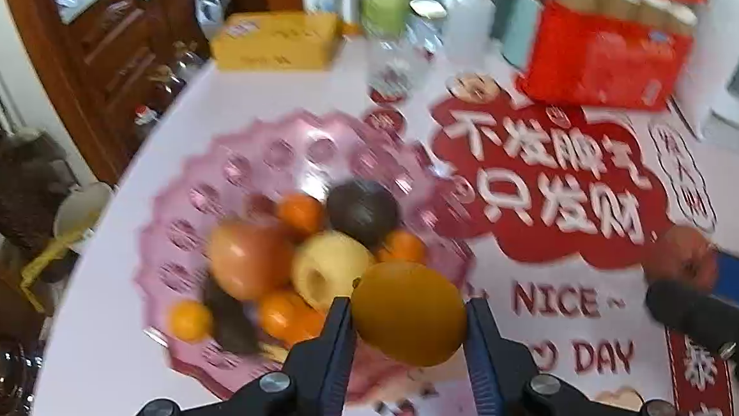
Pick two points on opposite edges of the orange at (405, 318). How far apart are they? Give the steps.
Physical size ≈ 2.8 cm
Opposite edges: (386, 355), (433, 269)
Size in pixels = sqrt((433 - 386)^2 + (355 - 269)^2) = 98 px
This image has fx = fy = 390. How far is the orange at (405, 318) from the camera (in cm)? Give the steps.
Distance from the camera = focal length * physical size / size in pixels = 390 * 2.8 / 98 = 11.1 cm
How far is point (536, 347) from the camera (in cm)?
31.9
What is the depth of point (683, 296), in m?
0.111
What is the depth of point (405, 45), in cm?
50.8
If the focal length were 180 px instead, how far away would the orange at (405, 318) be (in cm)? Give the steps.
Distance from the camera = focal length * physical size / size in pixels = 180 * 2.8 / 98 = 5.1 cm
